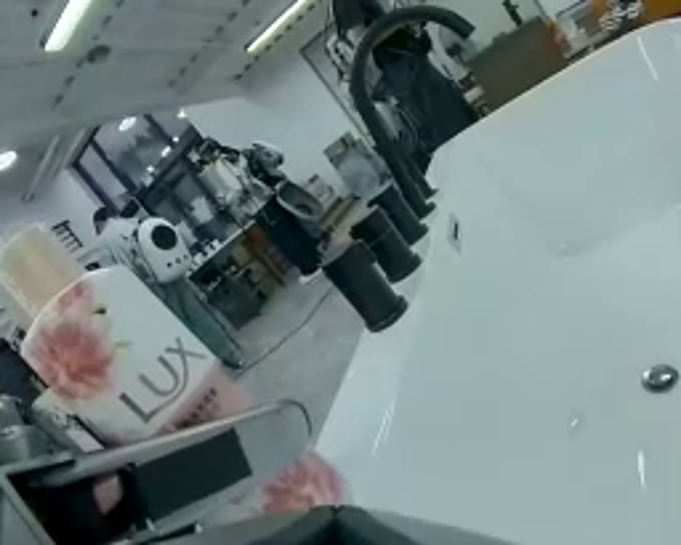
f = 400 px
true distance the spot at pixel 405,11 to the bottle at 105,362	0.60 metres
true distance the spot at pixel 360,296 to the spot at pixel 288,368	1.95 metres
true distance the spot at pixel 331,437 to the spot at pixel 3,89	3.96 metres
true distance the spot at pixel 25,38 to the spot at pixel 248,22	2.98 metres
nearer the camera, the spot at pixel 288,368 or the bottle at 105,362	the bottle at 105,362
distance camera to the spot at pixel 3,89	2.60 metres
